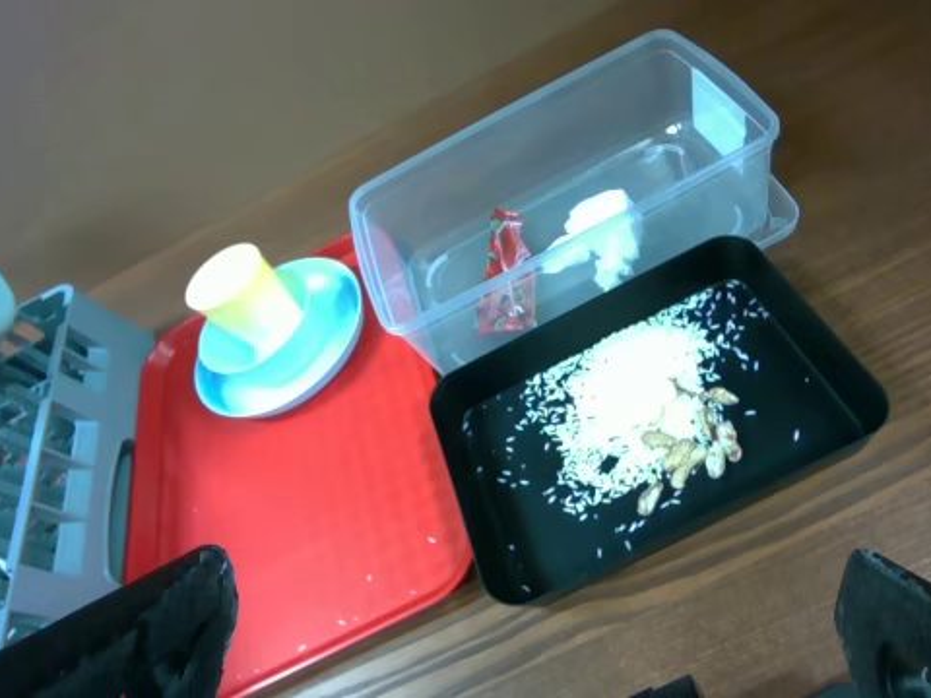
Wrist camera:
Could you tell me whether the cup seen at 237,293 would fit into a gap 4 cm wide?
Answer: Nope.
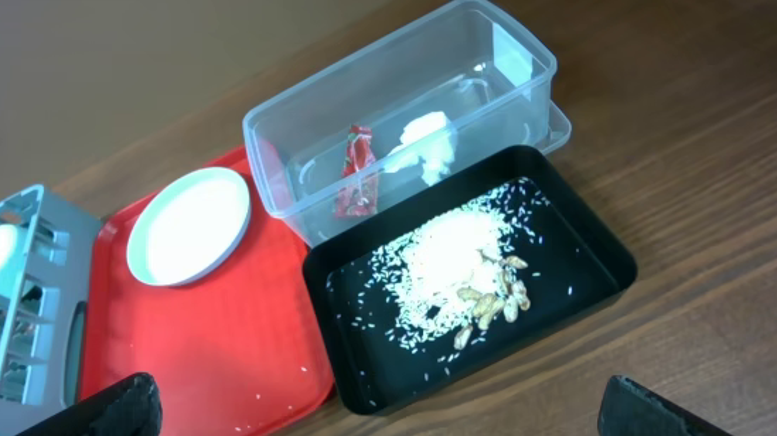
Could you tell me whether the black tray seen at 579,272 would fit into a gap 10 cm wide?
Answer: Nope.
